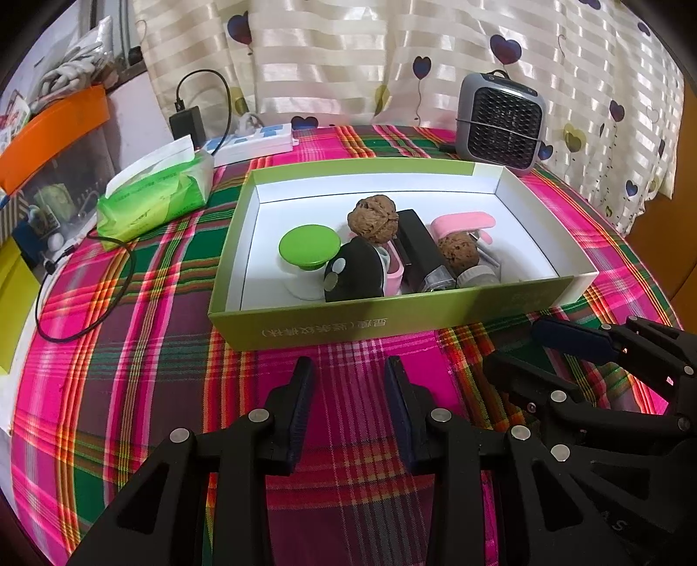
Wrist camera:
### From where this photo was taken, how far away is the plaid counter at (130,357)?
12.8cm.

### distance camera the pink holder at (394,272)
14.4cm.

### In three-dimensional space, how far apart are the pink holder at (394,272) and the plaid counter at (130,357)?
17.5cm.

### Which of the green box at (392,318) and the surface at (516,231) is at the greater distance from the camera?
The surface at (516,231).

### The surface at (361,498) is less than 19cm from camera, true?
Yes.

